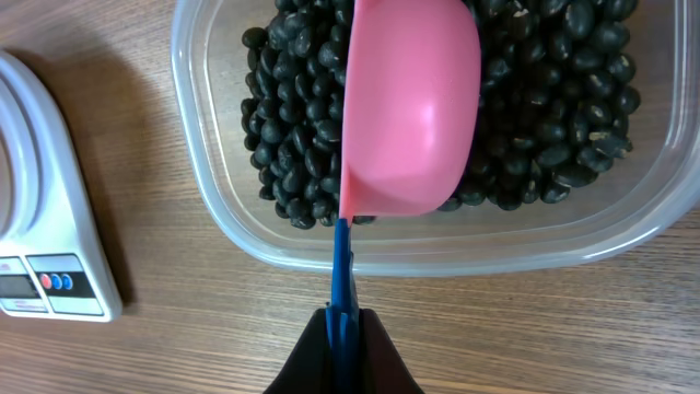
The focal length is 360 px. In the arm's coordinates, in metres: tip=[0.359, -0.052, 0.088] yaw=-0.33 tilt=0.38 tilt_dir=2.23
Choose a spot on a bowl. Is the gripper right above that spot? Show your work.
Bowl: pixel (479, 240)
Going straight down, the gripper lands at: (407, 221)
Error right in the picture ~ 0.037 m
Error up in the picture ~ -0.005 m
Picture right, in the arm's axes = (cos(yaw), sin(yaw)) = (cos(-0.33), sin(-0.33)) = (0.946, -0.324)
Picture up, in the arm's axes = (-sin(yaw), cos(yaw)) = (0.324, 0.946)
Move = error right * picture right + error up * picture up = 0.037 * (0.946, -0.324) + (-0.005) * (0.324, 0.946) = (0.033, -0.017) m
Goal = tip + move = (0.359, -0.052) + (0.033, -0.017) = (0.392, -0.069) m
Distance to move = sqrt(0.033**2 + (-0.017)**2) = 0.037 m
Lined up (within 0.02 m)? 0.037 >= 0.02, so no
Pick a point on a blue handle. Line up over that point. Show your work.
Blue handle: pixel (343, 310)
Going straight down, the gripper lands at: (407, 221)
Error right in the picture ~ 0.004 m
Error up in the picture ~ 0.013 m (measured in the arm's xy plane; from this camera angle, the point appears below the landing spot)
Picture right, in the arm's axes = (cos(yaw), sin(yaw)) = (cos(-0.33), sin(-0.33)) = (0.946, -0.324)
Picture up, in the arm's axes = (-sin(yaw), cos(yaw)) = (0.324, 0.946)
Move = error right * picture right + error up * picture up = 0.004 * (0.946, -0.324) + 0.013 * (0.324, 0.946) = (0.008, 0.011) m
Goal = tip + move = (0.359, -0.052) + (0.008, 0.011) = (0.367, -0.041) m
Distance to move = sqrt(0.008**2 + 0.011**2) = 0.014 m
Lined up to begin with (within 0.02 m)? 0.014 < 0.02, so yes
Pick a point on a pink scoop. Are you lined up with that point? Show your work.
Pink scoop: pixel (413, 60)
Going straight down, the gripper lands at: (407, 221)
Error right in the picture ~ 0.011 m
Error up in the picture ~ 0.070 m
Picture right, in the arm's axes = (cos(yaw), sin(yaw)) = (cos(-0.33), sin(-0.33)) = (0.946, -0.324)
Picture up, in the arm's axes = (-sin(yaw), cos(yaw)) = (0.324, 0.946)
Move = error right * picture right + error up * picture up = 0.011 * (0.946, -0.324) + 0.070 * (0.324, 0.946) = (0.033, 0.063) m
Goal = tip + move = (0.359, -0.052) + (0.033, 0.063) = (0.392, 0.011) m
Distance to move = sqrt(0.033**2 + 0.063**2) = 0.071 m
Lined up (within 0.02 m)? 0.071 >= 0.02, so no
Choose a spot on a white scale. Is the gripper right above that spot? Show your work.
White scale: pixel (57, 282)
Going straight down, the gripper lands at: (407, 221)
Error right in the picture ~ -0.273 m
Error up in the picture ~ -0.076 m
Picture right, in the arm's axes = (cos(yaw), sin(yaw)) = (cos(-0.33), sin(-0.33)) = (0.946, -0.324)
Picture up, in the arm's axes = (-sin(yaw), cos(yaw)) = (0.324, 0.946)
Move = error right * picture right + error up * picture up = -0.273 * (0.946, -0.324) + (-0.076) * (0.324, 0.946) = (-0.283, 0.017) m
Goal = tip + move = (0.359, -0.052) + (-0.283, 0.017) = (0.076, -0.035) m
Distance to move = sqrt((-0.283)**2 + 0.017**2) = 0.284 m
Lined up (within 0.02 m)? 0.284 >= 0.02, so no
